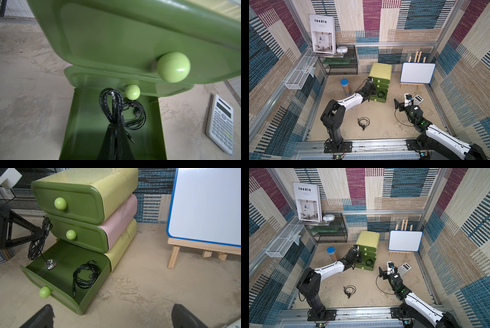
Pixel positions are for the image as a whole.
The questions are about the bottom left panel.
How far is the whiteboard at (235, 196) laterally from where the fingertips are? 25.4 centimetres to the right.
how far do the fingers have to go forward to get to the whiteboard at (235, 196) 21.2 centimetres.
